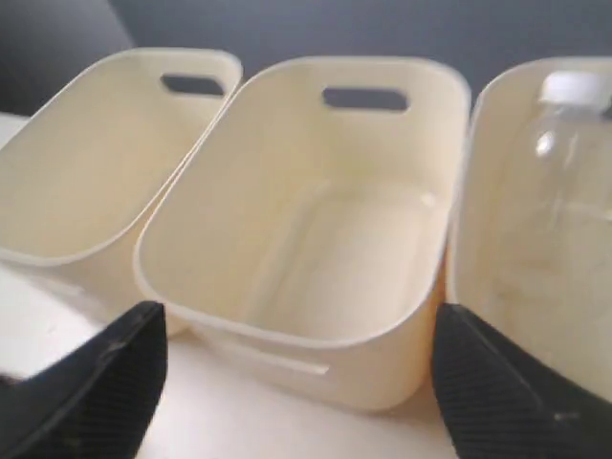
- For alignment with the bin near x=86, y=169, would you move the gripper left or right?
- left
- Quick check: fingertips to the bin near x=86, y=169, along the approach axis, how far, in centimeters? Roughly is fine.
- 35 cm
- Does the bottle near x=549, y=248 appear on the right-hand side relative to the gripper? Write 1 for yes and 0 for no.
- 1
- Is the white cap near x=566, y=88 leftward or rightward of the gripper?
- right
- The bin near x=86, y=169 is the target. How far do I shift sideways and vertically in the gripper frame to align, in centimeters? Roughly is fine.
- 21 cm left and 5 cm down
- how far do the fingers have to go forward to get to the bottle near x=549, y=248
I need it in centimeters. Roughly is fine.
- 24 cm
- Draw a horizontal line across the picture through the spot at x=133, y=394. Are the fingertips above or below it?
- above
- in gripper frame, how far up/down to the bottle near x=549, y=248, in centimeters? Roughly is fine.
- 9 cm down
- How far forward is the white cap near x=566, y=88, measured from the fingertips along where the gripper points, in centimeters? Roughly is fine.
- 24 cm
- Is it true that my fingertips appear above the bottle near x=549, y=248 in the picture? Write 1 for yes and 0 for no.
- 0
